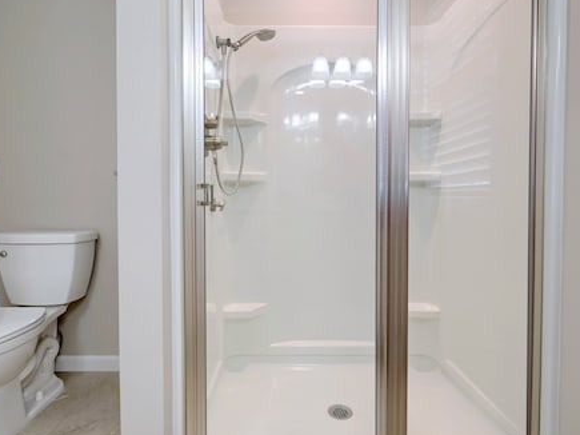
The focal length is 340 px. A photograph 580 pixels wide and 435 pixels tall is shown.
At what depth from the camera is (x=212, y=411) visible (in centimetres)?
124

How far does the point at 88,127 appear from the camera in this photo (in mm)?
1801

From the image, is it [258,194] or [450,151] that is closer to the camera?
[450,151]

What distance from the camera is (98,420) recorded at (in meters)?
1.50

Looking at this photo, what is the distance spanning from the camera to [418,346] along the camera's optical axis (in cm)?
133

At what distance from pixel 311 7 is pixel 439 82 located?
0.79 metres

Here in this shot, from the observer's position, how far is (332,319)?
188 centimetres

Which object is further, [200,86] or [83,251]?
[83,251]

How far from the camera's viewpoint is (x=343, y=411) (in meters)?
1.42

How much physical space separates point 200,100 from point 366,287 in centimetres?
108

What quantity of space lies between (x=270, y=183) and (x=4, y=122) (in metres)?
1.47

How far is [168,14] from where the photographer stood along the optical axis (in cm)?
101

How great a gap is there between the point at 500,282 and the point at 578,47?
819 mm

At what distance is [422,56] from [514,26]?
31 centimetres

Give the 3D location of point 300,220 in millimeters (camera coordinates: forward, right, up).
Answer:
(1921, 56, -15)

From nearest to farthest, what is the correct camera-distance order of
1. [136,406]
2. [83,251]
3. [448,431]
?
1. [136,406]
2. [448,431]
3. [83,251]

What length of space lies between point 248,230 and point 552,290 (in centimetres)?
127

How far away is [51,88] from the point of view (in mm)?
1772

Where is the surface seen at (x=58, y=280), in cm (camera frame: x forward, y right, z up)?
(162, -111, -30)

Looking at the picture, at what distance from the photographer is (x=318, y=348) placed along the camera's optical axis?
6.01ft

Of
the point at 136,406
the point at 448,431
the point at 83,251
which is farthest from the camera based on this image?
the point at 83,251

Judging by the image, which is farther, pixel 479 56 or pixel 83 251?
pixel 83 251

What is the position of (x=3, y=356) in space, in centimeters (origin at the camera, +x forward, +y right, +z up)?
(124, -105, -51)
